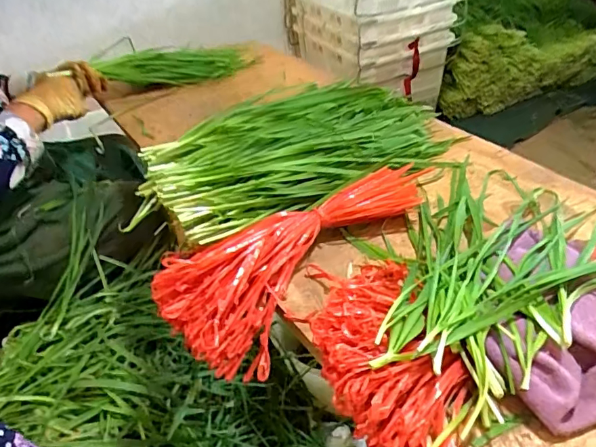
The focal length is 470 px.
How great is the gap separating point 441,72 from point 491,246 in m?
1.934

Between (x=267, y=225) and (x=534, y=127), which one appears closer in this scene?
(x=267, y=225)

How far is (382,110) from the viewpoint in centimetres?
83.2

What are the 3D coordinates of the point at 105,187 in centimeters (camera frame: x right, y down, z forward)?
(-40.2, -7.4, 97.0)

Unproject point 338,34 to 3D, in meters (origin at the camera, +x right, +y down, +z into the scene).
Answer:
(0.187, -0.863, 2.122)

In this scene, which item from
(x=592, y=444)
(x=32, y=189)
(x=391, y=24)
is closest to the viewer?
(x=592, y=444)

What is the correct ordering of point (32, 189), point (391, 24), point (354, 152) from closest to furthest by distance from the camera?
1. point (354, 152)
2. point (32, 189)
3. point (391, 24)

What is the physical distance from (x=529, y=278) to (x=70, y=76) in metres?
0.842

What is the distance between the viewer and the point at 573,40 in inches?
94.60

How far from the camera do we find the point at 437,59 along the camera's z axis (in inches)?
83.67

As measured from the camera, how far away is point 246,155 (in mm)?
674

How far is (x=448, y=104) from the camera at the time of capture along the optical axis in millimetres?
2275

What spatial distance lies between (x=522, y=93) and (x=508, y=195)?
6.261ft

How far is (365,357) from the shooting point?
0.405 m

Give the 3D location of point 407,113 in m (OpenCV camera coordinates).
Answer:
(0.195, -0.196, 0.830)

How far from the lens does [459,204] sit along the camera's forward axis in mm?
608

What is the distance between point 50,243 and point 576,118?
2.194m

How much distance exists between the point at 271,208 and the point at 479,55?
1.914m

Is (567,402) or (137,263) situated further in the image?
(137,263)

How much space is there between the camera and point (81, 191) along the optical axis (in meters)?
0.956

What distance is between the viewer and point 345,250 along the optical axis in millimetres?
592

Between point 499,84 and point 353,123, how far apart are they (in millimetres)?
1749

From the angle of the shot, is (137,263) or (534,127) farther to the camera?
(534,127)
